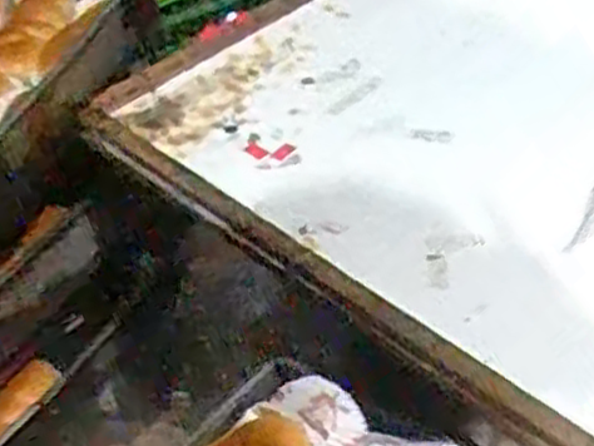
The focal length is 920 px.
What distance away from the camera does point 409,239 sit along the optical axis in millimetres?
627

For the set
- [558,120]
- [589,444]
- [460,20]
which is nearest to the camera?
[589,444]

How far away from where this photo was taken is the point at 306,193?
68.4 centimetres

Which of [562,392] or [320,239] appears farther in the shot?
[320,239]

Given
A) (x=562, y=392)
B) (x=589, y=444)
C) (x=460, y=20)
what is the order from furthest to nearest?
(x=460, y=20), (x=562, y=392), (x=589, y=444)

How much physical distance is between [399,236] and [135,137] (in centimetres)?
25.5

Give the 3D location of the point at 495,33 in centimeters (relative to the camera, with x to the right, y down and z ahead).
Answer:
(17.1, -16.3, 79.4)

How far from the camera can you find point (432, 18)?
2.735 feet

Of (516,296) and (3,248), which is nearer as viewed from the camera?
(516,296)

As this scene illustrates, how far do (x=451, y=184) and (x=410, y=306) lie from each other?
0.116 m

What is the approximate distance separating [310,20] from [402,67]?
0.125m

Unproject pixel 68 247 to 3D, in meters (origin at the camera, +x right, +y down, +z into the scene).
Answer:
(-0.192, 0.021, 0.786)

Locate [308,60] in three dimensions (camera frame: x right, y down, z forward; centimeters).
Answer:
(1.1, -14.1, 81.2)

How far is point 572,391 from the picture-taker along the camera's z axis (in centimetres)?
54.6

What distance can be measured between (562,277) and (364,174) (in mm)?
170

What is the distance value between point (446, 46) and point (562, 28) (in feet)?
0.345

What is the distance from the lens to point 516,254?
0.618m

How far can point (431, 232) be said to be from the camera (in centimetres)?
63.1

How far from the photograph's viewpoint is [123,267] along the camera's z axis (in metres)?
0.804

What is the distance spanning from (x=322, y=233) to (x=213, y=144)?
15.3cm

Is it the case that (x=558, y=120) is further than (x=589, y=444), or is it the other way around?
(x=558, y=120)

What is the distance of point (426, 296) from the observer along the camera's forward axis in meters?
0.594

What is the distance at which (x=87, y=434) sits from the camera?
2.822 feet
